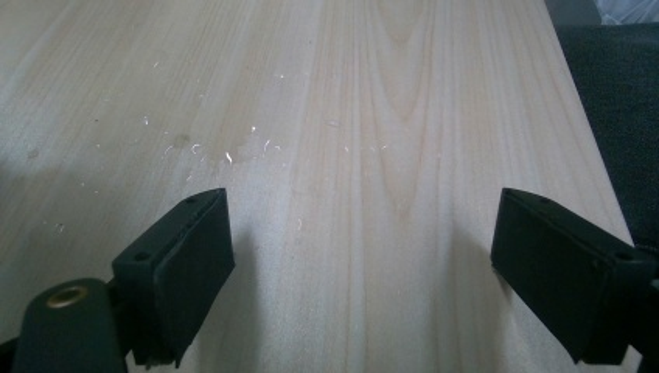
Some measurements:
depth at the point at (30, 246): 4.1 inches
distance from the point at (30, 246) to the point at (502, 257): 5.7 inches
the point at (108, 210) depth: 4.4 inches
the point at (201, 271) distance from viewpoint: 2.9 inches
real distance the point at (352, 195) to the point at (177, 120): 2.9 inches
range to the point at (339, 188): 4.6 inches
nearest pick (the point at (177, 120), the point at (502, 257)): The point at (502, 257)
